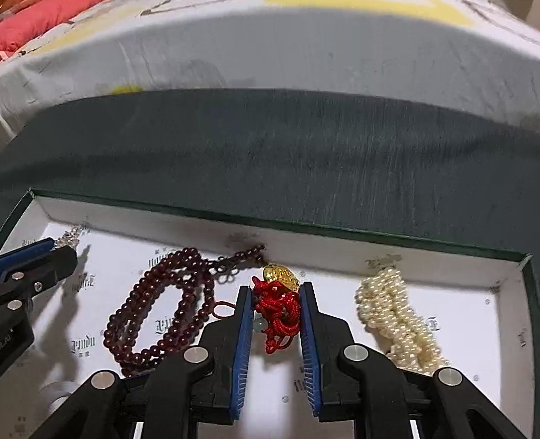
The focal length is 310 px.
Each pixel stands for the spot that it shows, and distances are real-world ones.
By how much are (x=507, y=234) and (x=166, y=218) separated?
0.735 ft

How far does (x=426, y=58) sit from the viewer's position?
25.2 centimetres

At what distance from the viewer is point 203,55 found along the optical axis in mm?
328

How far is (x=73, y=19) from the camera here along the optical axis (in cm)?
70.2

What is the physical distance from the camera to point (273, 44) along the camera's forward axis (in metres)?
0.298

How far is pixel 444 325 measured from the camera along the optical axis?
0.431 feet

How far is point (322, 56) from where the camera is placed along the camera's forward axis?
28.9 cm

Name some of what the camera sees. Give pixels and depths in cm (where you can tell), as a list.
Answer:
- red knotted cord charm (278,317)
- gold bead (280,275): 12.4 cm

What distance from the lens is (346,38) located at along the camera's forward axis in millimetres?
271

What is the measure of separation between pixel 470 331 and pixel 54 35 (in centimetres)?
98.8

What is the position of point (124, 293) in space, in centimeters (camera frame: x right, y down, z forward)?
(-8.5, 4.3, 16.2)

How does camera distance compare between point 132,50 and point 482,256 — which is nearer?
point 482,256

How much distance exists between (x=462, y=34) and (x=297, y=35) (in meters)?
0.175

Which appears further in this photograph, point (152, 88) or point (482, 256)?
point (152, 88)

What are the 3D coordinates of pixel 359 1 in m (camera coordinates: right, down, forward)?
(0.102, -0.252, 0.280)

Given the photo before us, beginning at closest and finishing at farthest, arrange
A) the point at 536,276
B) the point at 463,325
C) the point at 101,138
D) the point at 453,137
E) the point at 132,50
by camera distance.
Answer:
the point at 536,276 → the point at 463,325 → the point at 453,137 → the point at 101,138 → the point at 132,50

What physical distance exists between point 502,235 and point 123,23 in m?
0.567

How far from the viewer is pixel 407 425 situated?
0.047 meters
